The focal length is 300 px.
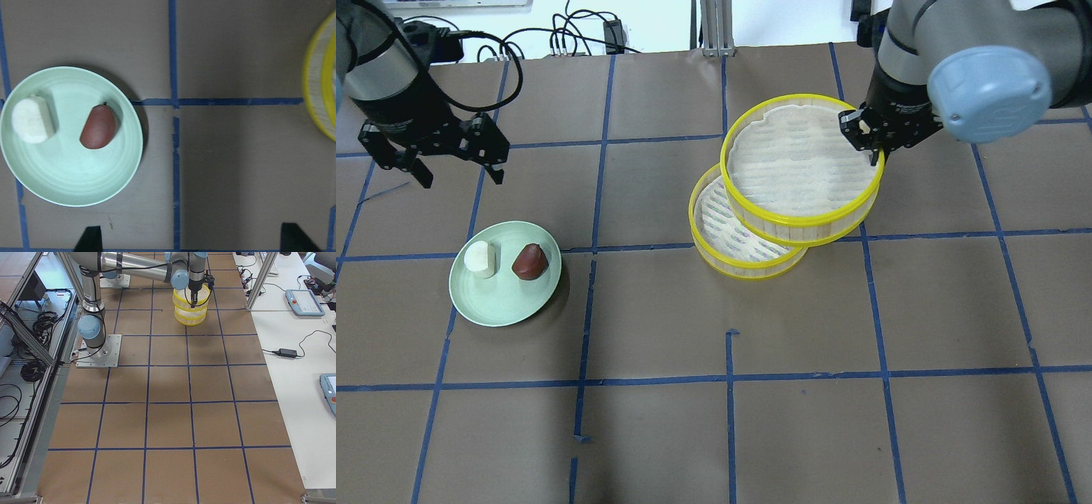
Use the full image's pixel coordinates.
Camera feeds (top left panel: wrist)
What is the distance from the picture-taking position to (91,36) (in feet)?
1.352

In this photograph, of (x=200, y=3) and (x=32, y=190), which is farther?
(x=32, y=190)

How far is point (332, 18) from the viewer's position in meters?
0.379

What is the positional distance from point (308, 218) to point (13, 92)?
0.479 m

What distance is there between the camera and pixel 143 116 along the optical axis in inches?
17.24

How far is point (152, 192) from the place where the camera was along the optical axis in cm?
46.5

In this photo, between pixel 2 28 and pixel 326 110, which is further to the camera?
pixel 2 28

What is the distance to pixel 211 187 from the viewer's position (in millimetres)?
460

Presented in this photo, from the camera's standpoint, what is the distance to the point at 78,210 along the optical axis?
0.475 m

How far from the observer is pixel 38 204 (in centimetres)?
47.5

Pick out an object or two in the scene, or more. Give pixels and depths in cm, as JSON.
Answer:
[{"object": "reddish-brown bun", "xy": [99, 127], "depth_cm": 39.6}, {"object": "white bun", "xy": [33, 119], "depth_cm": 40.6}]

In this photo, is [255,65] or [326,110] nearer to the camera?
[326,110]

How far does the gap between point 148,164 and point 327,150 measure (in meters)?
0.270

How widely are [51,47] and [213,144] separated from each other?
273mm

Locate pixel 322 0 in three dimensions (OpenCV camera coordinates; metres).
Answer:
(0.206, -0.168, 0.392)

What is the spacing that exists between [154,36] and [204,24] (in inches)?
2.73

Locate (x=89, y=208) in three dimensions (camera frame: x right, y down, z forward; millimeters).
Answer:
(-126, 133, 474)

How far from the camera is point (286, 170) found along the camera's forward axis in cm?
44.9
